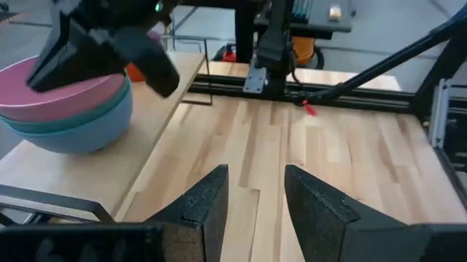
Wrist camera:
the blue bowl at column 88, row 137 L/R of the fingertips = left
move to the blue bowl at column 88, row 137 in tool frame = left by 18.4 cm / down by 4.4 cm / forward by 16.1 cm
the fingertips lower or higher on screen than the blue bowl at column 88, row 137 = lower
